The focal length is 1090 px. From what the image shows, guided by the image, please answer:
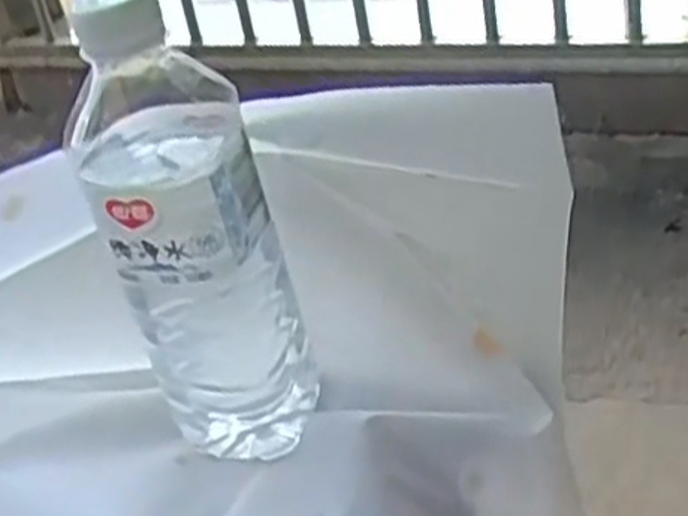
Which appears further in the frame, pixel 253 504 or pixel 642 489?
pixel 642 489

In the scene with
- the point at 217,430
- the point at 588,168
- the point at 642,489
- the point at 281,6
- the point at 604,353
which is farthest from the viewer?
the point at 281,6

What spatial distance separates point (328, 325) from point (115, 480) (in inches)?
4.50

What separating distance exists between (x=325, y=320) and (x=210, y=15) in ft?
6.049

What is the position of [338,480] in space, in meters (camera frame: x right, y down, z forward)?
(-0.002, 0.089, 0.435)

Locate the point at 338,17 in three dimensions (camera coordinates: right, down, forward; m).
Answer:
(-0.010, -0.470, 2.122)

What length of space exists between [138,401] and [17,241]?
3.67 inches

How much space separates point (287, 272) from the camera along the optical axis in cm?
48.0

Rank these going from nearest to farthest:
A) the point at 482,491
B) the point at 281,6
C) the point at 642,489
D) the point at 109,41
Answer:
the point at 109,41
the point at 482,491
the point at 642,489
the point at 281,6

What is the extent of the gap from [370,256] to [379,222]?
25 mm

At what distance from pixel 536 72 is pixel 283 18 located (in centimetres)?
62.8

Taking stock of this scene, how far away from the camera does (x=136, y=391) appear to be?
52.6cm

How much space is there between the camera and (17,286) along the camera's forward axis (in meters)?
0.511

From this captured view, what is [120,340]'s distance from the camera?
0.532 m

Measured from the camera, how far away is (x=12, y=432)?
520 mm

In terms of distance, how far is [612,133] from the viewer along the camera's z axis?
174.4 cm

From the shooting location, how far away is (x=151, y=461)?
491 mm

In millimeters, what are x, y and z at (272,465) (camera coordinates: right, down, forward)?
(-31, 91, 482)

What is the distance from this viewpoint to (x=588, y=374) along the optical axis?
129.9 cm

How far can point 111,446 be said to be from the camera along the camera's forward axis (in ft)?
1.646

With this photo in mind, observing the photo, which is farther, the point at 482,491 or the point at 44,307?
the point at 44,307

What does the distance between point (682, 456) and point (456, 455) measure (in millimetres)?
792

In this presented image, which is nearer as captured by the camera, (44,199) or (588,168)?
(44,199)
